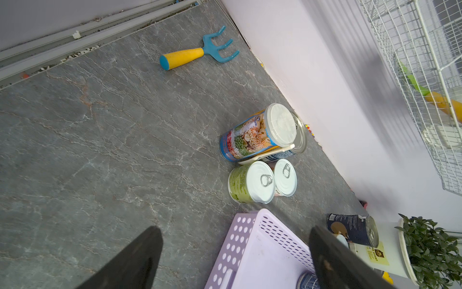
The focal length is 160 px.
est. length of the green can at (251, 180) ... 0.093 m
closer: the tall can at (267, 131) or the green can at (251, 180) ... the tall can
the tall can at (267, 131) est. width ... 0.060 m
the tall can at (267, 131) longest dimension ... 0.150 m
